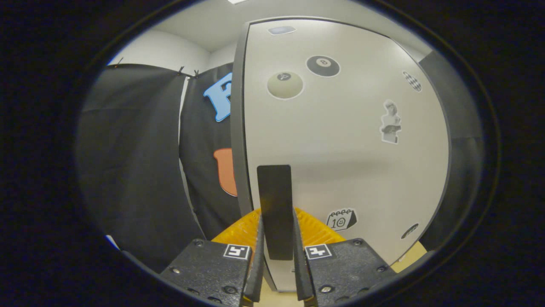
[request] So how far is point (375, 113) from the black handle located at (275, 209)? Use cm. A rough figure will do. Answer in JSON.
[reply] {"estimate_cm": 17}
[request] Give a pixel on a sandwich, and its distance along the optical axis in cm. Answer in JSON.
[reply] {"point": null, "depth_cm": null}
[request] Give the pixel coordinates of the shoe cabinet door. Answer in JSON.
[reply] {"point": [340, 140]}
